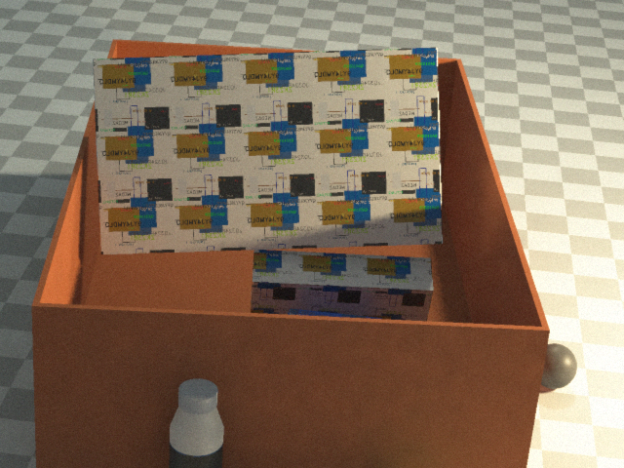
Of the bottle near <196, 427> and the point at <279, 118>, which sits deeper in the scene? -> point at <279, 118>
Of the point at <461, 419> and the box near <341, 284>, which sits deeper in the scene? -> box near <341, 284>
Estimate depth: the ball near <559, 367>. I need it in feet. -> 4.3
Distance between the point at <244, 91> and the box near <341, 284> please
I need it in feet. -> 0.7
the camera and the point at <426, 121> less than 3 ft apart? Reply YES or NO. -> NO
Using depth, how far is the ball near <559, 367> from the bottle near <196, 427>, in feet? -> 1.3
